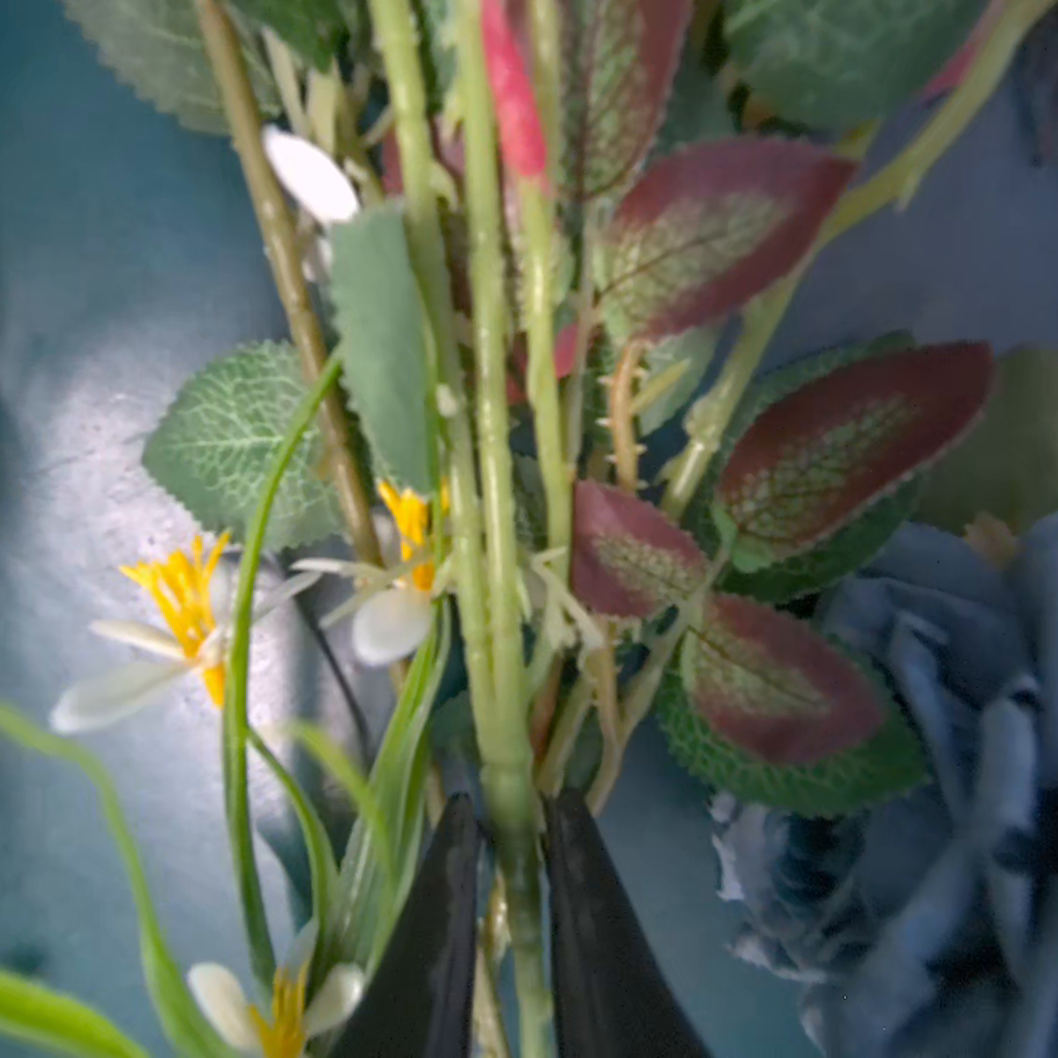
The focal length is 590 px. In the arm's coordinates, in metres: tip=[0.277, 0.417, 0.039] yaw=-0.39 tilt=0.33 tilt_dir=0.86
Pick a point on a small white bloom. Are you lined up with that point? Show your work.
Small white bloom: pixel (310, 174)
Going straight down, the gripper lands at: (503, 843)
Offset right in the picture ~ -0.025 m
Offset up in the picture ~ 0.090 m
Picture right, in the arm's axes = (cos(yaw), sin(yaw)) = (cos(-0.39), sin(-0.39)) = (0.925, -0.380)
Picture up, in the arm's axes = (-sin(yaw), cos(yaw)) = (0.380, 0.925)
Move = offset right * picture right + offset up * picture up = -0.025 * (0.925, -0.380) + 0.090 * (0.380, 0.925) = (0.011, 0.093) m
Goal = tip + move = (0.277, 0.417) + (0.011, 0.093) = (0.288, 0.510) m
Length of the move = sqrt(0.011**2 + 0.093**2) = 0.094 m
Lined up (within 0.02 m)? 0.094 >= 0.02, so no
